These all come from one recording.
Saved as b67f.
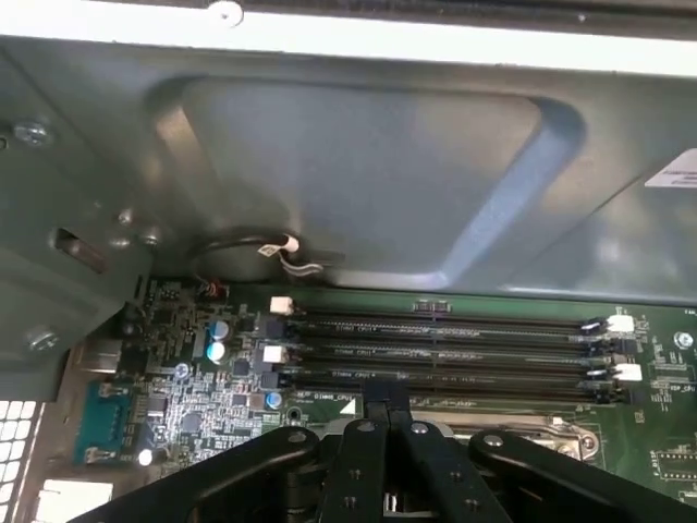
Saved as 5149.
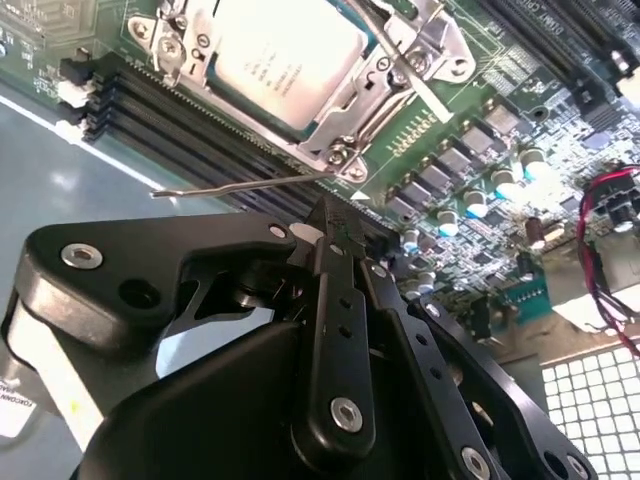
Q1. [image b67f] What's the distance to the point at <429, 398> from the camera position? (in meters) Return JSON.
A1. {"value_m": 0.186}

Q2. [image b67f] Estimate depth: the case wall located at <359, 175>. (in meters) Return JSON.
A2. {"value_m": 0.117}

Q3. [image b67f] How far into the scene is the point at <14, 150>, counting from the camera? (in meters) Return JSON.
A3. {"value_m": 0.090}

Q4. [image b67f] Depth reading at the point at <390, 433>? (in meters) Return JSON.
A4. {"value_m": 0.120}

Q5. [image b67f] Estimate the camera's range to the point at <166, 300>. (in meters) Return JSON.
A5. {"value_m": 0.196}

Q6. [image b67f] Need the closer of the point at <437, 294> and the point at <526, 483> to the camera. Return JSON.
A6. {"value": "point at <526, 483>"}

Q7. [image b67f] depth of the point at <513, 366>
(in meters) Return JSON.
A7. {"value_m": 0.191}

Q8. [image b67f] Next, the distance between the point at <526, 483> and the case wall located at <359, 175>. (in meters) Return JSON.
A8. {"value_m": 0.085}

